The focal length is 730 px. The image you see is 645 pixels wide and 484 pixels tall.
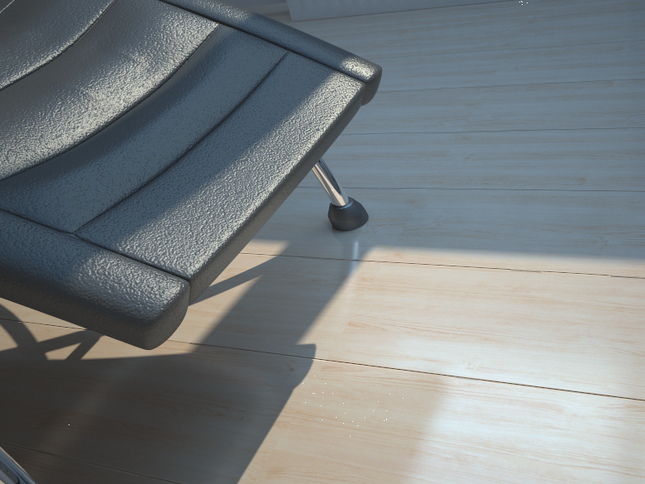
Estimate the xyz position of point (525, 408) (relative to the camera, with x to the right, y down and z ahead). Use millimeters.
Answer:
(261, 214, 938)

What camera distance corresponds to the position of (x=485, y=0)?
7.86ft

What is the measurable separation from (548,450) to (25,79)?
2.74 feet

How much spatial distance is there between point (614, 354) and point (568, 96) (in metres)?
0.86

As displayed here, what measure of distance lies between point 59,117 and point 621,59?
1.39m

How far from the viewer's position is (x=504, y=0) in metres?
2.37

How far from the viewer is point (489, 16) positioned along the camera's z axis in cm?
228

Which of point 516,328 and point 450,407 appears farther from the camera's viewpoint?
point 516,328

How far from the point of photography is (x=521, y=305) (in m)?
1.10

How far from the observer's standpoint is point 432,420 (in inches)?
37.8

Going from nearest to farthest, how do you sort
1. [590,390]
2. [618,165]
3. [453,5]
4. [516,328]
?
[590,390] → [516,328] → [618,165] → [453,5]

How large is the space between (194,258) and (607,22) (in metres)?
1.67

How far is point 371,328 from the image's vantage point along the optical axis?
1.15m

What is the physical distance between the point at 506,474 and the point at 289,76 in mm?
614

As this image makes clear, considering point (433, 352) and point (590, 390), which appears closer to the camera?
point (590, 390)

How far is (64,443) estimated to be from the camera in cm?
110

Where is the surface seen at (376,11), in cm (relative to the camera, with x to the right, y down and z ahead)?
(19, -82, 258)

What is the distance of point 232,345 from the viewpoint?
1.20 metres

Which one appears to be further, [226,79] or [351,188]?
[351,188]

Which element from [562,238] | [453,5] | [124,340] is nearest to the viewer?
[124,340]

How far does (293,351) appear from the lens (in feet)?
3.77

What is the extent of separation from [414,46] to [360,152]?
2.23 feet

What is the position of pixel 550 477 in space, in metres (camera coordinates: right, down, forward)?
(0.26, 0.27, 0.84)
